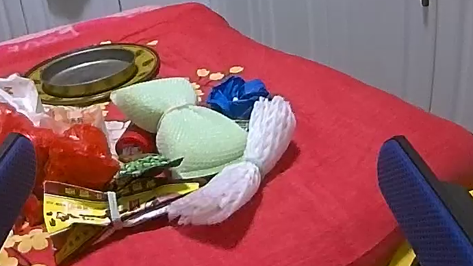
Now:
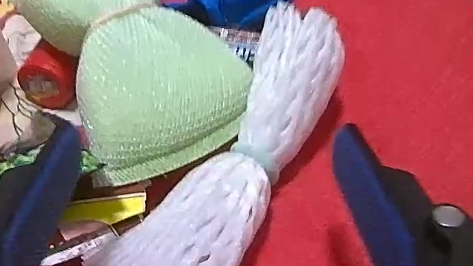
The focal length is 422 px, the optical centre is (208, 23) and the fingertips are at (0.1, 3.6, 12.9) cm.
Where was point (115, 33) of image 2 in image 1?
[178, 115]
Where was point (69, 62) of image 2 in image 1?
[148, 134]
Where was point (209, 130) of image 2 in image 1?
[228, 158]
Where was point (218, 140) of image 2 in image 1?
[233, 164]
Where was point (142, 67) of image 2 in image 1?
[193, 129]
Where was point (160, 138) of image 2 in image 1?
[205, 159]
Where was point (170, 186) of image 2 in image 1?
[210, 177]
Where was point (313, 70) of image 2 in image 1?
[277, 122]
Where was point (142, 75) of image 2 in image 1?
[194, 132]
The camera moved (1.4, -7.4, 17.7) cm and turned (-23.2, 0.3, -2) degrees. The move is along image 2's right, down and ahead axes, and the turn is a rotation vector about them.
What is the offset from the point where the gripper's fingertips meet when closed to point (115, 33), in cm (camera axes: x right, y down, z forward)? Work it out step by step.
Same point in image 1: (178, 115)
Lens distortion: small
Corrected for the turn = (178, 115) rotated by (23.2, -0.3, 2) degrees = (176, -59)
Parallax in y = -59 - 33 = -92 px
Pixels from centre = -59 - 23 = -82 px
Depth = (focal length · move down - pixels from centre · move ahead) / parallax = (422 · (-7.4) - (-82) · 17.7) / (-92) = (-3122.8 - (-1451.4)) / (-92) = -1671.4 / (-92) = 18.2 cm
Right of the camera = (x - centre x) · depth / focal length = (115 - 208) · 18.2 / 422 = -4.0 cm
Down from the camera = (y - centre y) · depth / focal length = (33 - 23) · 18.2 / 422 = 0.4 cm
Offset = (right, down, depth) - fingertips = (-4.0, 0.4, 18.2) - (0.1, 3.6, 12.9) = (-4.1, -3.2, 5.3) cm
Between the fingers? no
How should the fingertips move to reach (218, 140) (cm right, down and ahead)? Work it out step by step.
Same point in image 1: (233, 164)
Lens distortion: small
Corrected for the turn = (233, 164) rotated by (23.2, -0.3, 2) degrees = (228, -11)
Parallax in y = -11 - 140 = -151 px
Pixels from centre = -11 - 23 = -34 px
Depth = (focal length · move down - pixels from centre · move ahead) / parallax = (422 · (-7.4) - (-34) · 17.7) / (-151) = (-3122.8 - (-601.8)) / (-151) = -2521 / (-151) = 16.7 cm
Right of the camera ≈ 0.4 cm
Down from the camera ≈ 4.8 cm
Offset = (right, down, depth) - fingertips = (0.4, 4.8, 16.7) - (0.1, 3.6, 12.9) = (0.3, 1.2, 3.8) cm
Between the fingers? no
